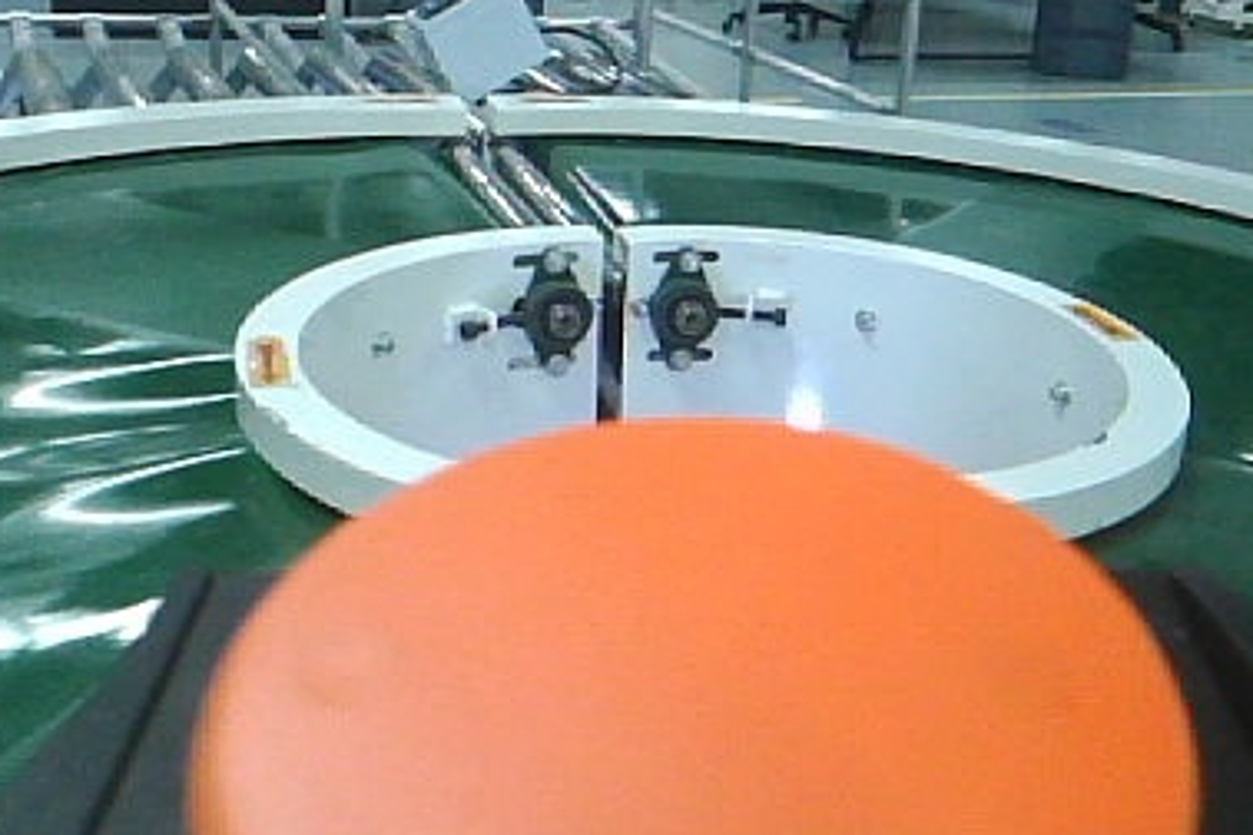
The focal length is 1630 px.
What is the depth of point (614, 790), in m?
0.078
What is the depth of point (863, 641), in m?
0.087
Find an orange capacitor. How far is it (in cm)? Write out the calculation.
Position in the image: (697, 737)
Endpoints: (193, 760), (1194, 760)
Span in the image = 1194 - 193 = 1001 px
True span: about 5.1 cm
Depth = focal length * true span / span in the image = 1630 * 5.1 / 1001 = 8.3 cm
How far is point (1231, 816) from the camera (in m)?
0.100
